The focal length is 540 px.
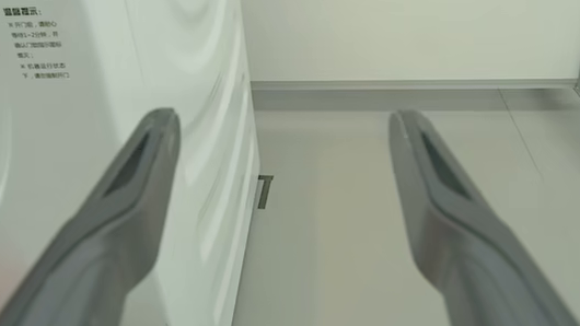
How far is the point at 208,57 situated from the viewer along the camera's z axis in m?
0.574

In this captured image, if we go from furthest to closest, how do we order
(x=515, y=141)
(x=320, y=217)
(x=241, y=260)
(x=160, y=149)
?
(x=515, y=141) → (x=320, y=217) → (x=241, y=260) → (x=160, y=149)

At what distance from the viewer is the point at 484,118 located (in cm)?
107.6

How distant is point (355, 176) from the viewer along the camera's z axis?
945mm

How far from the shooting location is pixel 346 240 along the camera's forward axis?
2.689ft

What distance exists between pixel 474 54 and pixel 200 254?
0.694 meters

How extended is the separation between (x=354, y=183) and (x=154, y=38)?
58.9cm

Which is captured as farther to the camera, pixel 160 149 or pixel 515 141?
pixel 515 141

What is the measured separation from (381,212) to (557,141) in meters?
0.381

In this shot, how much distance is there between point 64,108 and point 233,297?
1.387ft

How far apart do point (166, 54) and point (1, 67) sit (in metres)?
0.137

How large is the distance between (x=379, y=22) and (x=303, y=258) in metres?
0.453

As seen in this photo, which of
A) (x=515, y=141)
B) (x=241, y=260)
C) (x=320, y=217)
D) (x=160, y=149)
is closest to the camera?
(x=160, y=149)

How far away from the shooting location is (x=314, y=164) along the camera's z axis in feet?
3.215

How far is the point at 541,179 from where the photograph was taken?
2.969ft

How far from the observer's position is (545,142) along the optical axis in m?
0.993

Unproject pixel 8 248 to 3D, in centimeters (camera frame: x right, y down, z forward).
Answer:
(-21.5, 6.5, 39.8)

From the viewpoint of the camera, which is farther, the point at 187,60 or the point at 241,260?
the point at 241,260

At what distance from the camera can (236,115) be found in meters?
0.731

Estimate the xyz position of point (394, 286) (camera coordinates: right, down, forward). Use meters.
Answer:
(0.137, 0.165, 0.744)

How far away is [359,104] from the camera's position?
3.792ft

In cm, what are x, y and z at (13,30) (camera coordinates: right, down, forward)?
(-16.1, -7.7, 29.5)

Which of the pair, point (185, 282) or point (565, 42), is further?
point (565, 42)
